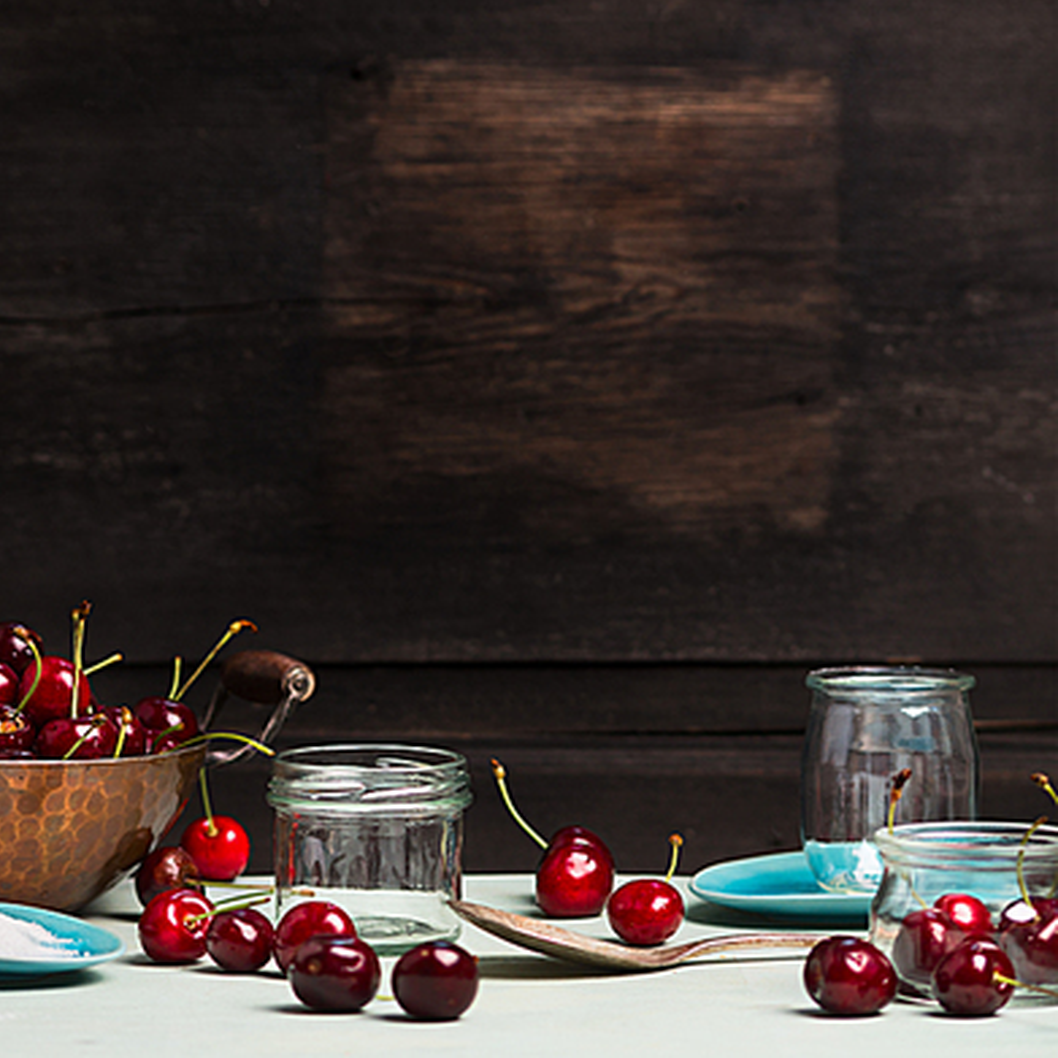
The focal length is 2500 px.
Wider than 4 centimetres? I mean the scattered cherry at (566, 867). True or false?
False.
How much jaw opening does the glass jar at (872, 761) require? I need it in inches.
2.5 inches.
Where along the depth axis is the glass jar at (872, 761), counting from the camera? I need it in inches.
33.5 inches.
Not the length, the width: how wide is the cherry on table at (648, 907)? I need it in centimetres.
2.3 centimetres.
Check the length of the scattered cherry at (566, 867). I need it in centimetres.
6.6 centimetres.
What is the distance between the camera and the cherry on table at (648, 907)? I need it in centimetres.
82.2 centimetres.
